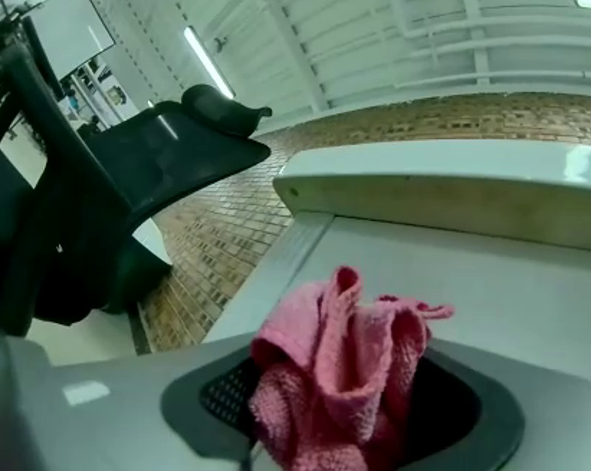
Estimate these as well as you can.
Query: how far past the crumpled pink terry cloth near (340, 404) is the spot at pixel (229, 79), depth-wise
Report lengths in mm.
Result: 2976 millimetres
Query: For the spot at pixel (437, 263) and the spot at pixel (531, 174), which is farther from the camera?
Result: the spot at pixel (437, 263)
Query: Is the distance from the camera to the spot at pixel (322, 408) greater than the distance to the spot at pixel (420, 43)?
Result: no
